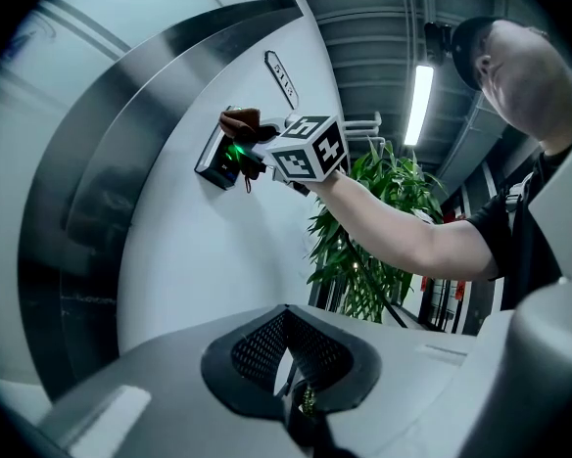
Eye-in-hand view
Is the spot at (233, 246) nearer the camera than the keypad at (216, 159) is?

No

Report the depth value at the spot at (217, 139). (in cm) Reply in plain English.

The z-distance from the camera to the spot at (217, 139) is 25.2 cm.

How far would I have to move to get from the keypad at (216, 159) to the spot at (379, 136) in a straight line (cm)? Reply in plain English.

The 3D distance between the keypad at (216, 159) and the spot at (379, 136) comes to 253.4 cm.

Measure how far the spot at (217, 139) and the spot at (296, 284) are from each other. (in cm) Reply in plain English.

The spot at (217, 139) and the spot at (296, 284) sit about 65.1 cm from each other.

